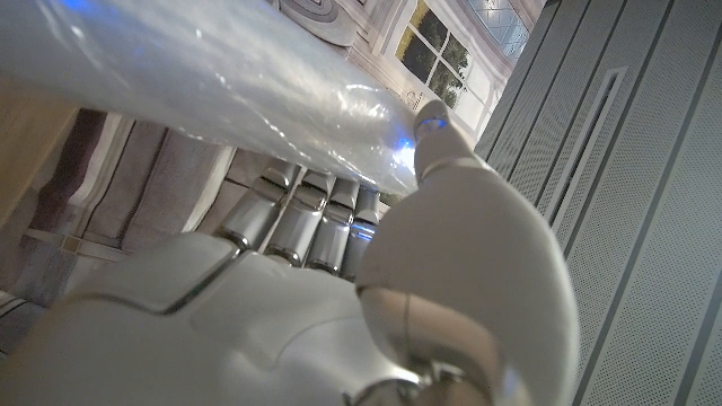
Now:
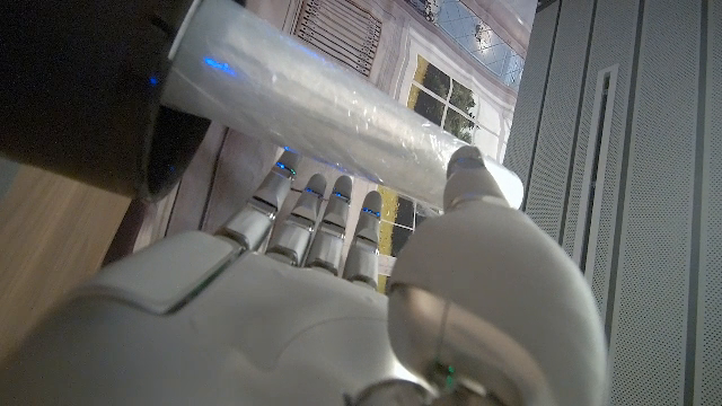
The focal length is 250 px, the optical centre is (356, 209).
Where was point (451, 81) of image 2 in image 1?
[448, 35]
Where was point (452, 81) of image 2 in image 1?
[450, 35]
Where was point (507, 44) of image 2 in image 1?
[515, 11]
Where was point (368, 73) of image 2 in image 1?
[364, 1]
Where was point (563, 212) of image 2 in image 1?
[536, 201]
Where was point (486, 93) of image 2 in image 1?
[482, 57]
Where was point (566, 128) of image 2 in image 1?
[562, 122]
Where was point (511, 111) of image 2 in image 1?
[503, 83]
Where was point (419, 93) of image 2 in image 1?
[412, 37]
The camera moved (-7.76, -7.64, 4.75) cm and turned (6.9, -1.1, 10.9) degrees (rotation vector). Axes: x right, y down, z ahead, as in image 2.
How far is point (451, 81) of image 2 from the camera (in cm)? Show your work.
In image 1: (448, 35)
Lens distortion: small, but non-square pixels can throw off triangulation
Estimated depth ~ 71.2 cm
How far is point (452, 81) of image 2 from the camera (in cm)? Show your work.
In image 1: (450, 35)
Lens distortion: small, but non-square pixels can throw off triangulation
Estimated depth ~ 71.4 cm
